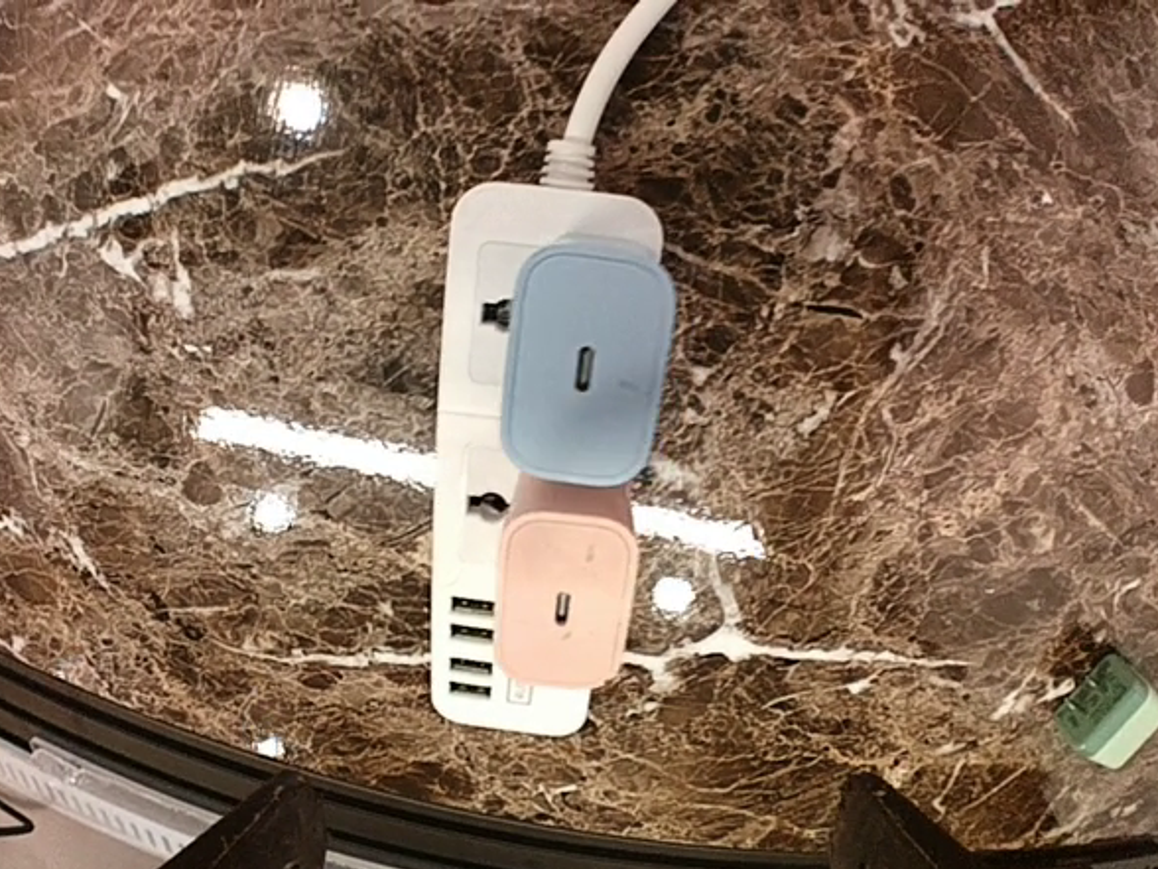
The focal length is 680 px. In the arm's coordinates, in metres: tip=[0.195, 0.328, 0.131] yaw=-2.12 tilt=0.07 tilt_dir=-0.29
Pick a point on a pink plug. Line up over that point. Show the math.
Pink plug: at (568, 542)
Where the gripper would land: (585, 643)
Gap right in the picture ~ -0.003 m
Gap up in the picture ~ 0.024 m
Picture right, in the arm's axes = (cos(yaw), sin(yaw)) = (cos(-2.12), sin(-2.12)) = (-0.522, -0.853)
Picture up, in the arm's axes = (-sin(yaw), cos(yaw)) = (0.853, -0.522)
Move = gap right * picture right + gap up * picture up = -0.003 * (-0.522, -0.853) + 0.024 * (0.853, -0.522) = (0.022, -0.010) m
Target = tip + move = (0.195, 0.328) + (0.022, -0.010) = (0.217, 0.318) m
Distance to move = sqrt(0.022**2 + (-0.010)**2) = 0.024 m
Lined up to begin with (within 0.02 m)? 0.024 >= 0.02, so no
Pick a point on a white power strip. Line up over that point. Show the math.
White power strip: at (503, 221)
Where the gripper would land: (585, 643)
Gap right in the picture ~ -0.019 m
Gap up in the picture ~ 0.082 m
Picture right, in the arm's axes = (cos(yaw), sin(yaw)) = (cos(-2.12), sin(-2.12)) = (-0.522, -0.853)
Picture up, in the arm's axes = (-sin(yaw), cos(yaw)) = (0.853, -0.522)
Move = gap right * picture right + gap up * picture up = -0.019 * (-0.522, -0.853) + 0.082 * (0.853, -0.522) = (0.080, -0.027) m
Target = tip + move = (0.195, 0.328) + (0.080, -0.027) = (0.275, 0.301) m
Distance to move = sqrt(0.080**2 + (-0.027)**2) = 0.084 m
Lined up to begin with (within 0.02 m)? 0.084 >= 0.02, so no
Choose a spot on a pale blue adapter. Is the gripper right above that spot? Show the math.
Pale blue adapter: at (593, 304)
Where the gripper would land: (585, 643)
Gap right in the picture ~ 0.001 m
Gap up in the picture ~ 0.069 m
Picture right, in the arm's axes = (cos(yaw), sin(yaw)) = (cos(-2.12), sin(-2.12)) = (-0.522, -0.853)
Picture up, in the arm's axes = (-sin(yaw), cos(yaw)) = (0.853, -0.522)
Move = gap right * picture right + gap up * picture up = 0.001 * (-0.522, -0.853) + 0.069 * (0.853, -0.522) = (0.058, -0.037) m
Target = tip + move = (0.195, 0.328) + (0.058, -0.037) = (0.253, 0.291) m
Distance to move = sqrt(0.058**2 + (-0.037)**2) = 0.069 m
Lined up (within 0.02 m)? 0.069 >= 0.02, so no
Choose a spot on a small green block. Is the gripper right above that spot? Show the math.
Small green block: at (1115, 710)
Where the gripper would land: (585, 643)
Gap right in the picture ~ 0.218 m
Gap up in the picture ~ -0.085 m
Picture right, in the arm's axes = (cos(yaw), sin(yaw)) = (cos(-2.12), sin(-2.12)) = (-0.522, -0.853)
Picture up, in the arm's axes = (-sin(yaw), cos(yaw)) = (0.853, -0.522)
Move = gap right * picture right + gap up * picture up = 0.218 * (-0.522, -0.853) + (-0.085) * (0.853, -0.522) = (-0.186, -0.142) m
Target = tip + move = (0.195, 0.328) + (-0.186, -0.142) = (0.009, 0.186) m
Distance to move = sqrt((-0.186)**2 + (-0.142)**2) = 0.234 m
Lined up (within 0.02 m)? 0.234 >= 0.02, so no
